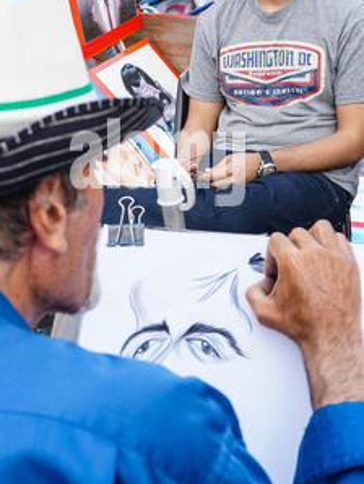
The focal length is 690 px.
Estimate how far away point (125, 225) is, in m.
1.39
